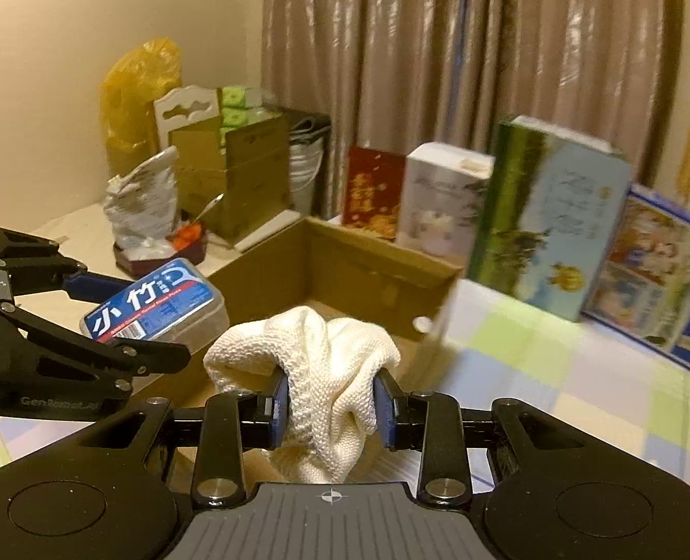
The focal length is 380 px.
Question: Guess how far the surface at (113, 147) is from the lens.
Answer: Approximately 53.4 inches

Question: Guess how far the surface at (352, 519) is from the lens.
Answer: Approximately 2.0 inches

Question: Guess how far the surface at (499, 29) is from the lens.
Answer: Approximately 43.7 inches

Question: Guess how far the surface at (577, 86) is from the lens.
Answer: Approximately 41.0 inches

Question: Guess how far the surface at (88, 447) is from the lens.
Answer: Approximately 2.3 inches

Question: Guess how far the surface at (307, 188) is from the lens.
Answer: Approximately 66.5 inches

